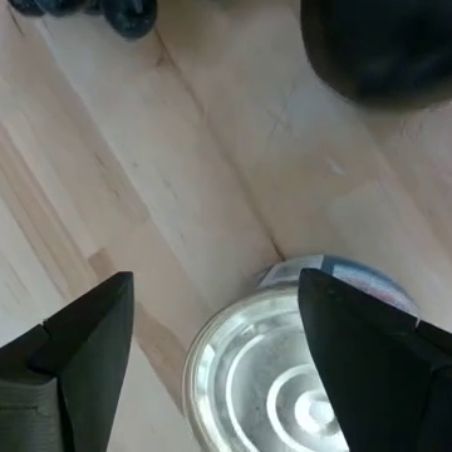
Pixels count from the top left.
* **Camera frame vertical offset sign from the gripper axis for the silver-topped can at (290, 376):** down
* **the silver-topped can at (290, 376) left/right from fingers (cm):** right by 2.2
